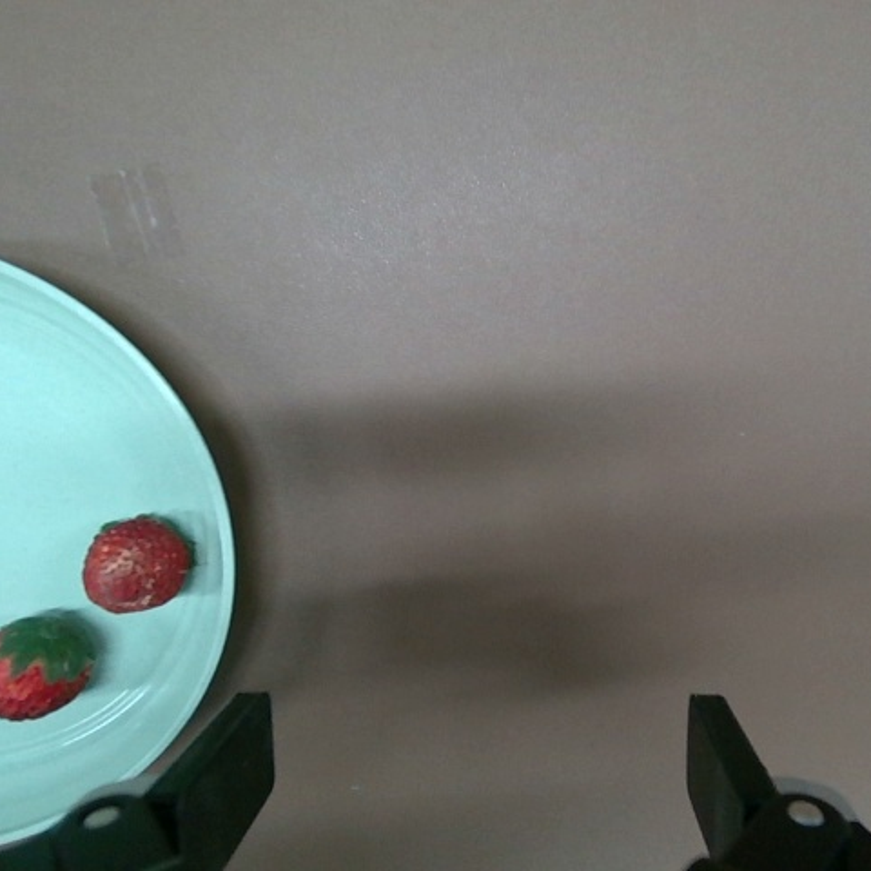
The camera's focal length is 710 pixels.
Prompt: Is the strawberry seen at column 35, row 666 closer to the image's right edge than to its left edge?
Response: no

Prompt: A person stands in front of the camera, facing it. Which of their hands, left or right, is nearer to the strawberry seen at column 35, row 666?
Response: right

